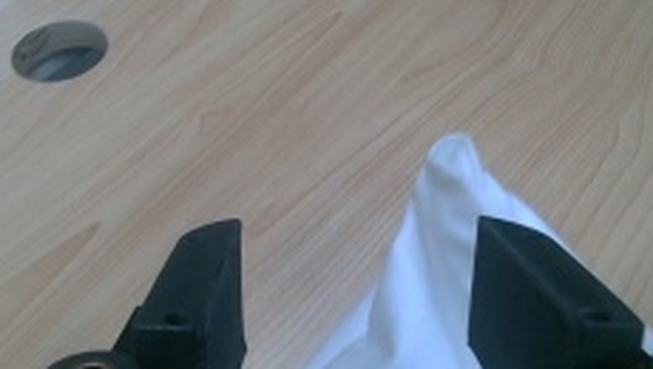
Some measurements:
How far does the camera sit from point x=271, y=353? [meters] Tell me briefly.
It's roughly 0.215 m from the lens.
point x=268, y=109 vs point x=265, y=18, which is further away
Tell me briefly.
That's point x=265, y=18.
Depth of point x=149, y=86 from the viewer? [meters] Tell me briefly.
0.303 m or so.
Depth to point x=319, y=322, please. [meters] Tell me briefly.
Close to 0.223 m.
